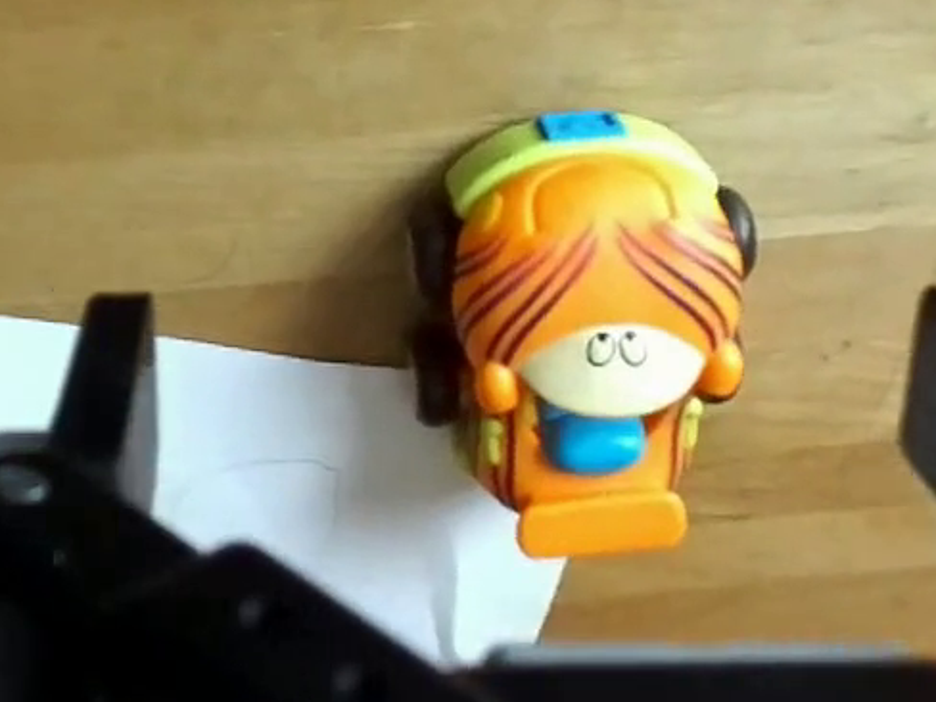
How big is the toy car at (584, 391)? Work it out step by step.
Actual span ≈ 12.5 cm
Edge pixels: (584, 112), (584, 553)
Apparent span = 553 − 112 = 441 px
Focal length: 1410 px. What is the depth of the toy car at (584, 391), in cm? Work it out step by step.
Distance from the camera = focal length × actual span ÷ apparent span = 1410 × 12.5 ÷ 441 = 40.0 cm
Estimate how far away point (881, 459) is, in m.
0.47
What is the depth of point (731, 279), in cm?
37.0
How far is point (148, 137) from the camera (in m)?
0.40
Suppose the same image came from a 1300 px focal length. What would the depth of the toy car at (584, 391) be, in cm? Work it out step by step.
Distance from the camera = focal length × actual span ÷ apparent span = 1300 × 12.5 ÷ 441 = 36.8 cm
